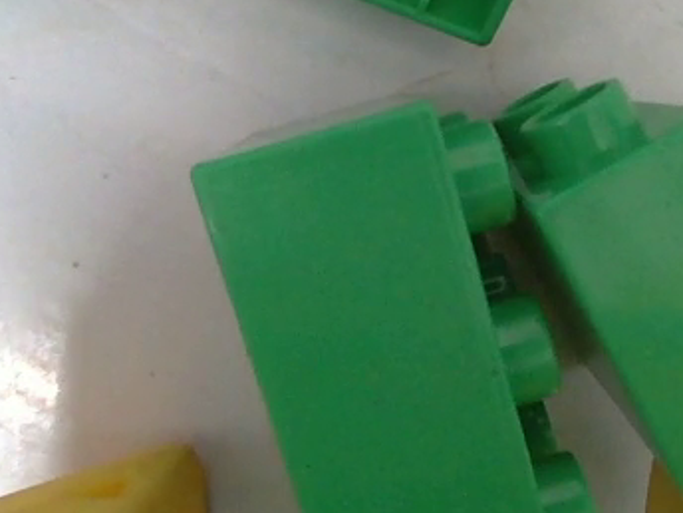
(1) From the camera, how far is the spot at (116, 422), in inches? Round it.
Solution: approx. 4 inches
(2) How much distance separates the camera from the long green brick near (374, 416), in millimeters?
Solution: approx. 64 millimeters
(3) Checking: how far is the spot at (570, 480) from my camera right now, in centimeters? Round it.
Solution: approx. 7 centimeters
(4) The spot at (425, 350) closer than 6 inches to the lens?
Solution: yep
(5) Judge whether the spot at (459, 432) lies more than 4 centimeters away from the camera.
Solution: yep
